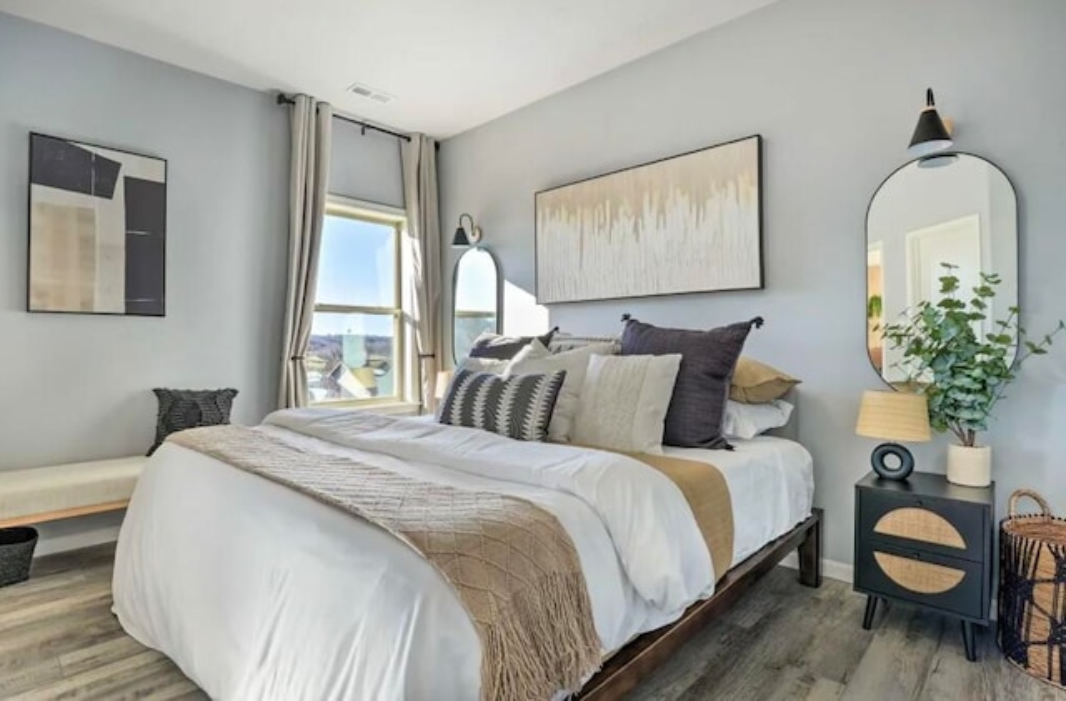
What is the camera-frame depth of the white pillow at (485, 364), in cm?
284.8
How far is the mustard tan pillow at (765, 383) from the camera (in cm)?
247.5
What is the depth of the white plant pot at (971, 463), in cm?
210.7
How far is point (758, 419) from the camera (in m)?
2.45
